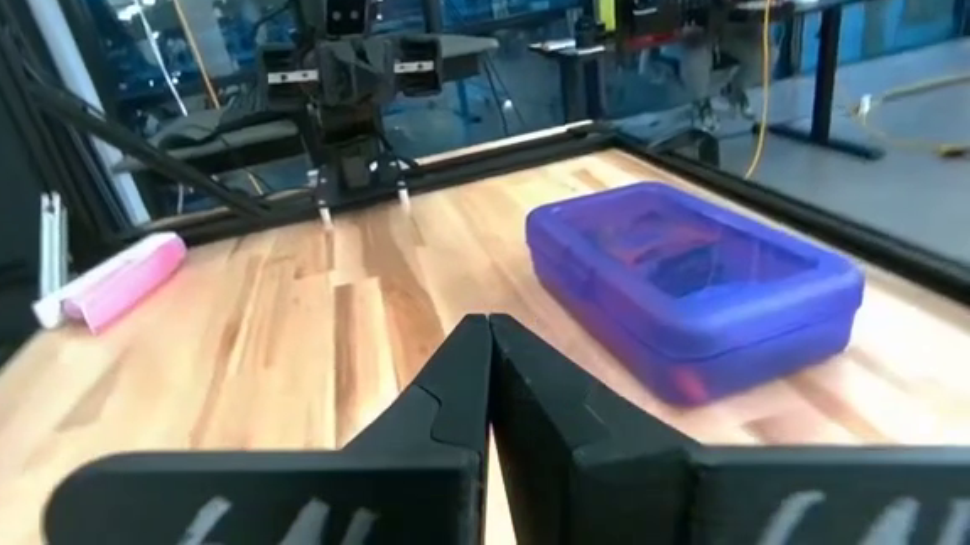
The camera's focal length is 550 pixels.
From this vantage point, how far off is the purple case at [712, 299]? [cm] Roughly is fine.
31 cm
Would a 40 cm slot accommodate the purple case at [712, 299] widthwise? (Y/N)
Y
